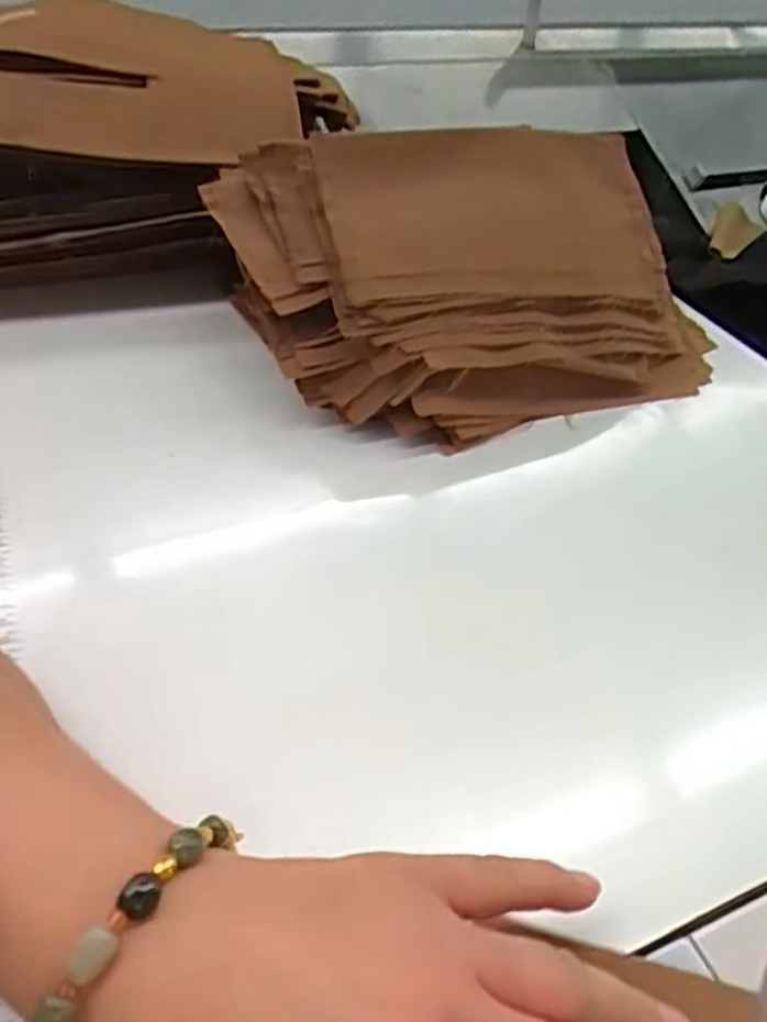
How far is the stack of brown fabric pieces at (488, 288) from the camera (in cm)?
48.0
